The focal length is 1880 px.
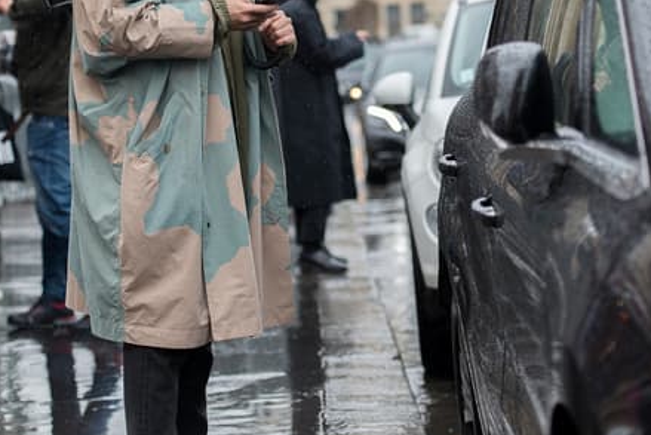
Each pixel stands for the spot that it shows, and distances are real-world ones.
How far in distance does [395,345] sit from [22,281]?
381 cm

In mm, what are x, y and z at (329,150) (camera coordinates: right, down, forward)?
(27, -403, 11369)

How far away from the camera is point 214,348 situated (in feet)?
28.1

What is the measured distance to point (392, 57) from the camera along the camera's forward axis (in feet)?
76.4

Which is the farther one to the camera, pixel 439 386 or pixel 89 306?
pixel 439 386

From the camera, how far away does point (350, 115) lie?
40334 millimetres

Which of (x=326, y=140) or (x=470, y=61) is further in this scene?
(x=326, y=140)

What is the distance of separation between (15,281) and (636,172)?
8954 mm

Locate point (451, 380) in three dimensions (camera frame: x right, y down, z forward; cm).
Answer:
(50, 65, 750)

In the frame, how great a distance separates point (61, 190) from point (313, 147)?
8.15ft

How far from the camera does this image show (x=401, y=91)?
29.6 ft

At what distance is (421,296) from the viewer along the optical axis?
7.61m

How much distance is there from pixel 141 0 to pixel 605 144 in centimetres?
209

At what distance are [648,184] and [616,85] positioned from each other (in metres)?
0.47

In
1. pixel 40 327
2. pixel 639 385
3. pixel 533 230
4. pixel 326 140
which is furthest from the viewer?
pixel 326 140

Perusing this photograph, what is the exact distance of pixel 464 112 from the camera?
5174mm

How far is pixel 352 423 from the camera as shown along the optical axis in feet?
22.0

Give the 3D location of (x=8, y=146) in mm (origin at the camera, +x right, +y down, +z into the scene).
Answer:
(-1835, -411, 10854)

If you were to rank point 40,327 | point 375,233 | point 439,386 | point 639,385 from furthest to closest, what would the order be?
point 375,233 > point 40,327 > point 439,386 > point 639,385

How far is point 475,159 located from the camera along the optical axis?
460 centimetres

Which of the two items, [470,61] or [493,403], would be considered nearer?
[493,403]

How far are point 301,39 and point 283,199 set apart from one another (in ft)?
18.0

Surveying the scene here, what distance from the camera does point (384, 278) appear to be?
11.2 meters
